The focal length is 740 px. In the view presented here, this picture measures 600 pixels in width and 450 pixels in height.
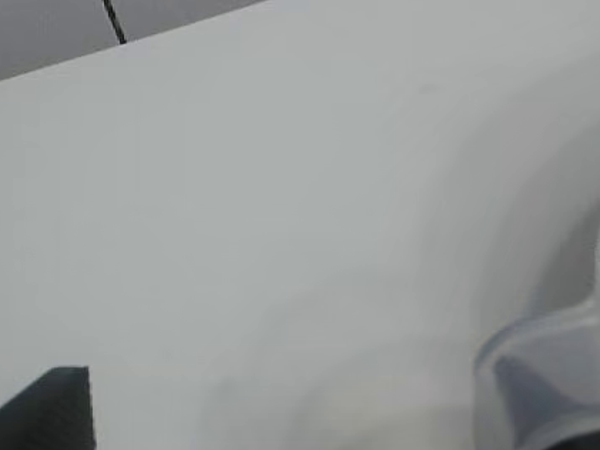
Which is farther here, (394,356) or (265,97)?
(265,97)

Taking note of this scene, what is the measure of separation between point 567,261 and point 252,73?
0.518ft

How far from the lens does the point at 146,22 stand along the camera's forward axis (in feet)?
1.332

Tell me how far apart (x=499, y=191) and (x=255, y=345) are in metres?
0.091

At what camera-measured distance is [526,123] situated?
0.832ft

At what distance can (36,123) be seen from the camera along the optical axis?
31.5 cm

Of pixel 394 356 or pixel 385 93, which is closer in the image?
pixel 394 356

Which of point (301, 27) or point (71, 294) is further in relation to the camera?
point (301, 27)

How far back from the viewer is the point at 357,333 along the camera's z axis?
0.675 ft

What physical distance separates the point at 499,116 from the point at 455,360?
103 mm

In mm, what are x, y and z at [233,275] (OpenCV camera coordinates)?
(-21, 16, 231)

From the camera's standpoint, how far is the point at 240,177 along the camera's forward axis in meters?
0.265

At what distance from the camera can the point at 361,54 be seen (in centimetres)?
30.4

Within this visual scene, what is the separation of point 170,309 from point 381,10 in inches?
6.78

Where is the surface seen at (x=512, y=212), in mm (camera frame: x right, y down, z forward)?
(65, -4, 226)

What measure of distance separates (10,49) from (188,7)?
0.097m

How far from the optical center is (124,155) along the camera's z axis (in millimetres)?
287

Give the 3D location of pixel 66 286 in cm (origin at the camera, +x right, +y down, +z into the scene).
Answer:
(-7.7, 2.0, 24.2)

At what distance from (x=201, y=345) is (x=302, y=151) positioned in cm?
8.7

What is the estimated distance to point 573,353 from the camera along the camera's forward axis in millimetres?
184

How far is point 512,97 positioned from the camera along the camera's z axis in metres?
0.265
